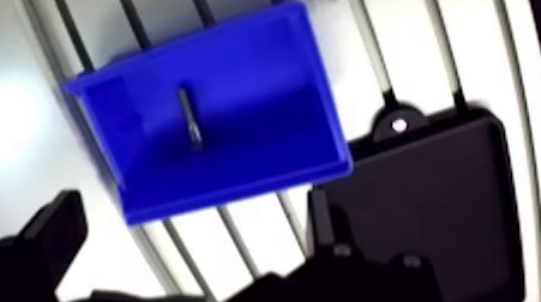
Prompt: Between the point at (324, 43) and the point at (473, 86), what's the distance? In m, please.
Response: Approximately 0.114 metres.

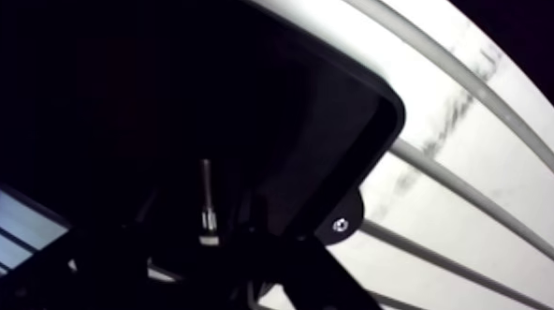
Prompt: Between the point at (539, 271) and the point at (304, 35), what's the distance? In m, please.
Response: Approximately 0.270 metres.

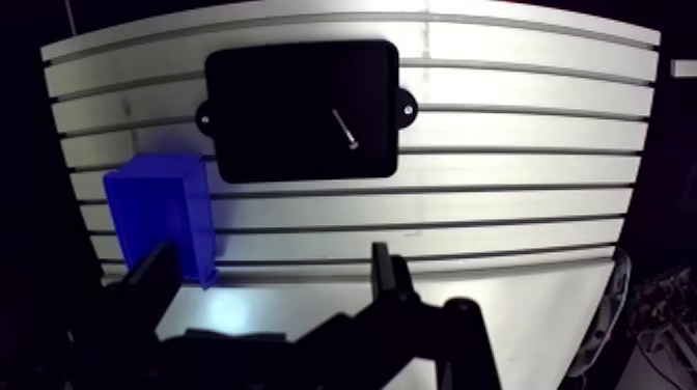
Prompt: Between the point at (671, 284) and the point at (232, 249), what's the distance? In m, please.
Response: Approximately 2.341 metres.

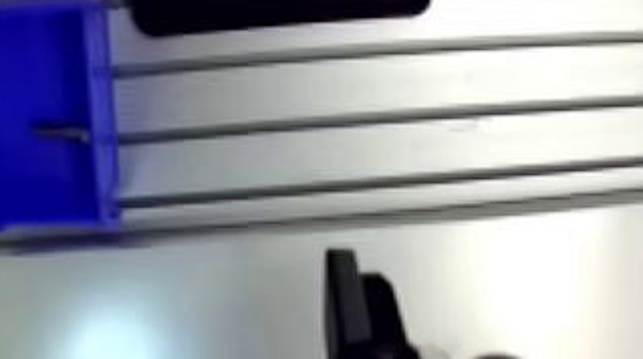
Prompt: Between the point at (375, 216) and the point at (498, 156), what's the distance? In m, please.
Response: Approximately 0.103 metres.

